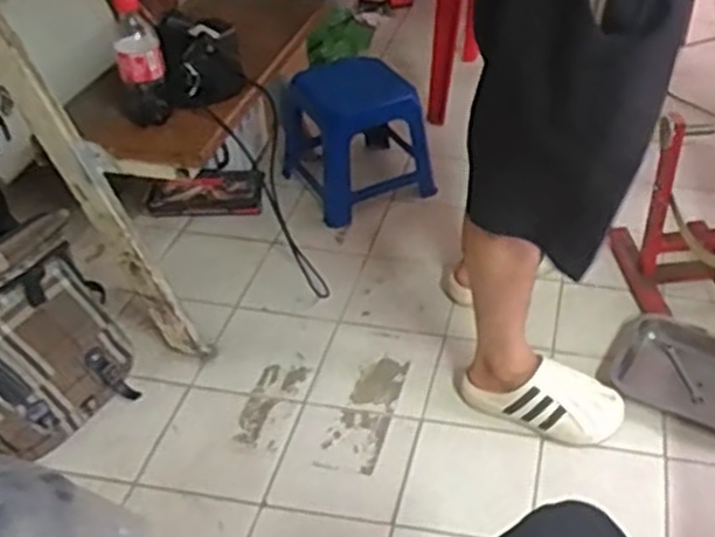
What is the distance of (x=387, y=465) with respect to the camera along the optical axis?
128.2 cm

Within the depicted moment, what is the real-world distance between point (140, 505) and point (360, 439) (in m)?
0.320

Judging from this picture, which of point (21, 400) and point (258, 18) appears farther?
point (258, 18)

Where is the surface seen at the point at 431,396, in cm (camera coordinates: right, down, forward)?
(12.4, 20.8, 136.4)

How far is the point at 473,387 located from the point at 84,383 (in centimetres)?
58.1

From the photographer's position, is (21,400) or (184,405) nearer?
(21,400)

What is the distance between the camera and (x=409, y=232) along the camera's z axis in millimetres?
1696

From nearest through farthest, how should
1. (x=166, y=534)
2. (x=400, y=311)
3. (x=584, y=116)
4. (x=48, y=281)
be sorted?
1. (x=584, y=116)
2. (x=166, y=534)
3. (x=48, y=281)
4. (x=400, y=311)

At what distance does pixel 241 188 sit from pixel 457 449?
29.96 inches

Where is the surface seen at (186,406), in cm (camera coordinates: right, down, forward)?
(-26.0, 21.5, 136.8)

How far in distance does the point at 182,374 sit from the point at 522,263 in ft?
2.013

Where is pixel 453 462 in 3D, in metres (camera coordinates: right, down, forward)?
(0.148, 0.294, 1.260)

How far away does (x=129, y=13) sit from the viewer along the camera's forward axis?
117.9cm

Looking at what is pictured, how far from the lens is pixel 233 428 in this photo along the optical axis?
1334 mm

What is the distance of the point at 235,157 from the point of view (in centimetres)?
179.4

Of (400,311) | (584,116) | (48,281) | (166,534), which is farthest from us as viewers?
(400,311)

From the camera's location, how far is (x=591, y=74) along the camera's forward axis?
0.824 m

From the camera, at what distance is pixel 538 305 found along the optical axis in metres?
1.557

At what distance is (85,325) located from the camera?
52.20 inches

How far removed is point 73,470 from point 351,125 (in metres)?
0.791

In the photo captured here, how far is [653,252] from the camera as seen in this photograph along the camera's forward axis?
1.474m

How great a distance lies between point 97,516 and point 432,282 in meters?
0.696

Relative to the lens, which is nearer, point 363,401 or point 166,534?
point 166,534
